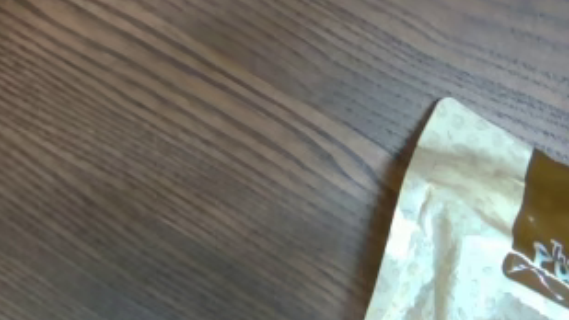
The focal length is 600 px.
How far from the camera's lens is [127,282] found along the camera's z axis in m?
0.244

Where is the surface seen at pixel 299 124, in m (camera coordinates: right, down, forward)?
(0.006, -0.014, 0.245)

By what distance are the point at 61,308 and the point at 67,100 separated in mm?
86

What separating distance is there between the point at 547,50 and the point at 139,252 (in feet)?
0.606

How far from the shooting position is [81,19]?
24.6 centimetres

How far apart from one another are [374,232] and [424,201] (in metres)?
0.030

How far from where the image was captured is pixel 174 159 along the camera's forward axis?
0.245 m

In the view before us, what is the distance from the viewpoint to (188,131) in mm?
246

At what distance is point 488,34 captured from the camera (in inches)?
9.68

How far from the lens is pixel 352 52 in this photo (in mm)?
246

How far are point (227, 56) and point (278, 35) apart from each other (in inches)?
0.87

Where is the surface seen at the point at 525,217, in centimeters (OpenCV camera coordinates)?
(8.8, 2.1, 21.9)

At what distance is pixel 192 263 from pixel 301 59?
0.094m

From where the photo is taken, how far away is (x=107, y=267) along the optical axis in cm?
24.4

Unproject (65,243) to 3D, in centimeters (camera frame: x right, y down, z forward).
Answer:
(-9.1, 3.5, 24.5)

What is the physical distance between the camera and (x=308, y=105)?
0.246m

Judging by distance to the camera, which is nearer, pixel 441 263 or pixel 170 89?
pixel 441 263

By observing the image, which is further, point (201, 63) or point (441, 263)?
point (201, 63)

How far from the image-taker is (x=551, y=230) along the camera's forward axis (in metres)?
0.221

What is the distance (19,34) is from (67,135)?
45 mm
